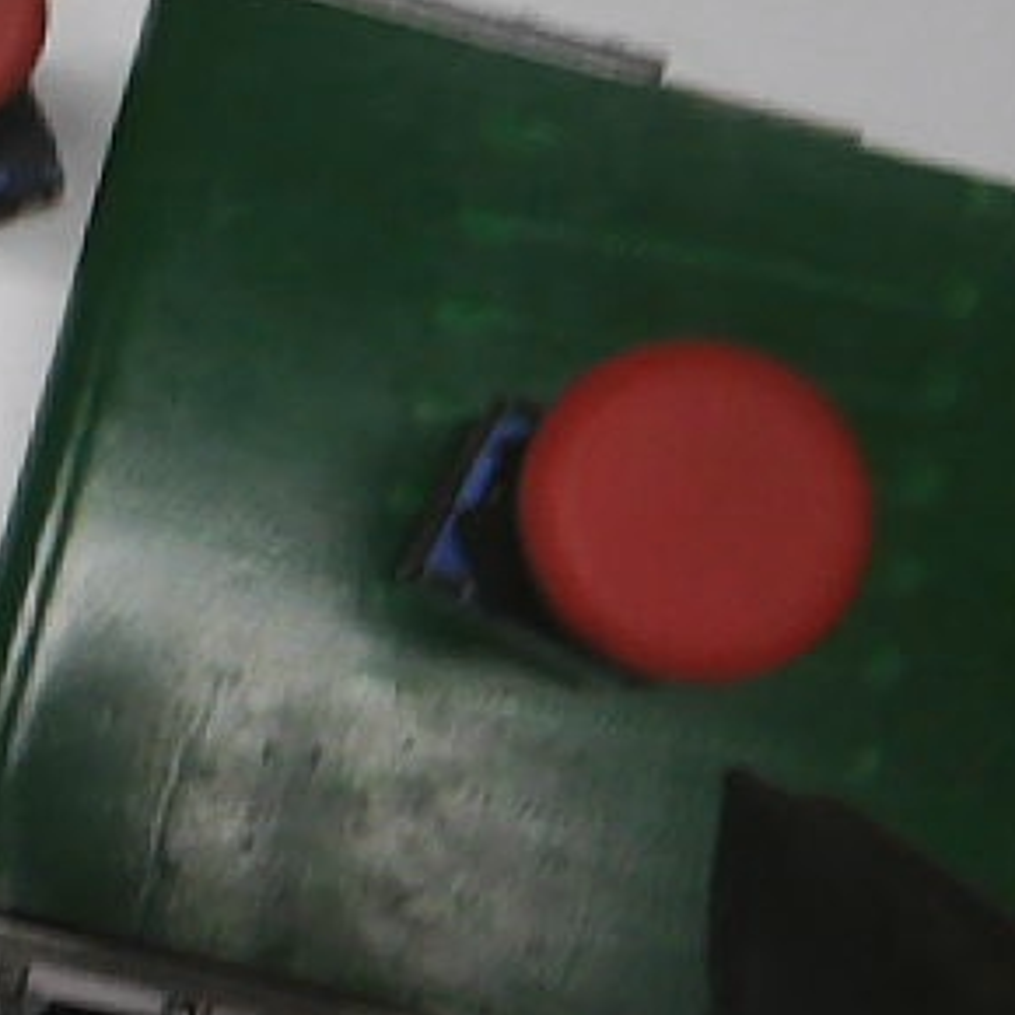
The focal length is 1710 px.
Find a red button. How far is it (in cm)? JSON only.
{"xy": [694, 484], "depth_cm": 19.8}
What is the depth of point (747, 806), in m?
0.12
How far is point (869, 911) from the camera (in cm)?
9.9
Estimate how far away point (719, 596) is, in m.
0.20
